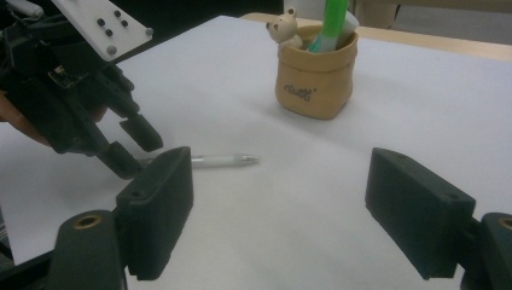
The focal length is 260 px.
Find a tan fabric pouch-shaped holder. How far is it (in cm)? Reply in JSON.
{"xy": [313, 82], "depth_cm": 25.5}
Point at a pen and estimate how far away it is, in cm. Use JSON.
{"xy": [203, 161], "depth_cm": 25.4}
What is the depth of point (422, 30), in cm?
190.2
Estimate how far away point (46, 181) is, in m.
0.28
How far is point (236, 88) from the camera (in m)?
0.36
